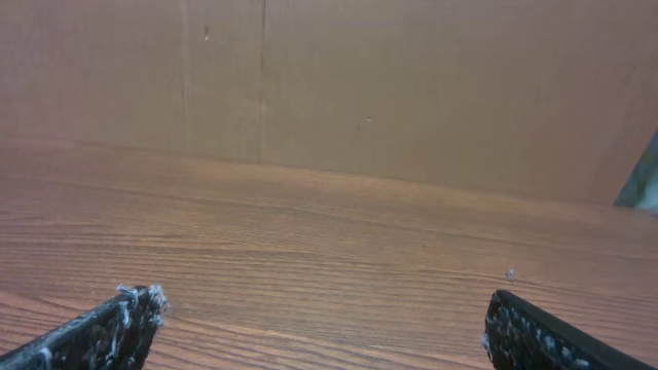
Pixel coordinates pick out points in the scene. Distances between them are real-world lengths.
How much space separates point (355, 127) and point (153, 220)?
1.173 ft

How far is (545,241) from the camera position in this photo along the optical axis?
1.587 feet

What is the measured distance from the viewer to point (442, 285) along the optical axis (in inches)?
14.96

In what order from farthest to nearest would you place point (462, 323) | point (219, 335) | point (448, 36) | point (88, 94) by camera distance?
point (88, 94) > point (448, 36) > point (462, 323) > point (219, 335)

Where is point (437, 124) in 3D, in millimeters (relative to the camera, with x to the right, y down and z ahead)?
(196, -103, 586)

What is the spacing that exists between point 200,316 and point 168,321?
0.028 metres

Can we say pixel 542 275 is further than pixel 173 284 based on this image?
Yes

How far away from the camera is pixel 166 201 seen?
49.2 cm

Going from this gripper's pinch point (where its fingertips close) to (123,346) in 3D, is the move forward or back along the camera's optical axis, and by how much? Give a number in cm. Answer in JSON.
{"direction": "back", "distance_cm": 1.7}

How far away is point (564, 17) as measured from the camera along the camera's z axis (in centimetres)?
50.1

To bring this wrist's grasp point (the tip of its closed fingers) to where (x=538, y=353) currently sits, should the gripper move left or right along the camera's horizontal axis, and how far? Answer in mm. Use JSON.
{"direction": "right", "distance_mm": 48}

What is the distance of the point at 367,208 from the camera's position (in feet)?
1.732

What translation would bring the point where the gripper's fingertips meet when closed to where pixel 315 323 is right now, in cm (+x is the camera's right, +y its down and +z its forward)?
(-1.0, 9.8, 22.2)

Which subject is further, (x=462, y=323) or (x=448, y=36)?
(x=448, y=36)

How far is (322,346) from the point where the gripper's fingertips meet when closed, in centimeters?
22.7

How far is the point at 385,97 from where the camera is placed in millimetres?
576

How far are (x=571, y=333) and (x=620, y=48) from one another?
644 mm

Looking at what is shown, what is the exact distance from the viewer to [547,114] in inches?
22.04

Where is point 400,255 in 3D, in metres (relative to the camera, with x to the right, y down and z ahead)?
(0.095, 0.091, 0.424)

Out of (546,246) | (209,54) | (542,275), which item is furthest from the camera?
(209,54)

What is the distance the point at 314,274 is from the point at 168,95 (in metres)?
0.452

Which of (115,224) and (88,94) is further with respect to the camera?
(88,94)

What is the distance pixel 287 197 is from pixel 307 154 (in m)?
0.126

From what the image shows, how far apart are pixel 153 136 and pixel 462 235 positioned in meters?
0.583

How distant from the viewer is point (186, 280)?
1.156 feet

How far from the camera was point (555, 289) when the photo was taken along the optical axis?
15.33 inches

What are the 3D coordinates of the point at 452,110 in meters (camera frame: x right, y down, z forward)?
(0.219, -0.126, 0.573)
